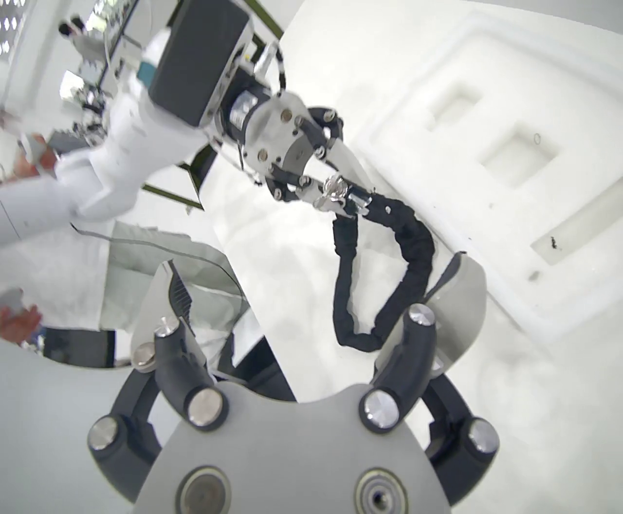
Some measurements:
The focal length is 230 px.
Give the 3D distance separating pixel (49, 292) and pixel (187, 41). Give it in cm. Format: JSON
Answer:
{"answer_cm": 79.0}
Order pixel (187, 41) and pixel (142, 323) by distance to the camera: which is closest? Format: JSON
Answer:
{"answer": "pixel (142, 323)"}
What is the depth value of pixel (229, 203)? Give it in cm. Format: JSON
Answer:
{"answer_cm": 60.7}
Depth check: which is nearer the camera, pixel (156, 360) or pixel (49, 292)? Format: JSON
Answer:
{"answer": "pixel (156, 360)"}
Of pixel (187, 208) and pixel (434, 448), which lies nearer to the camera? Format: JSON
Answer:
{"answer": "pixel (434, 448)"}
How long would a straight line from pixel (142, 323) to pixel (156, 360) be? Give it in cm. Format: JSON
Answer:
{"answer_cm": 2.3}
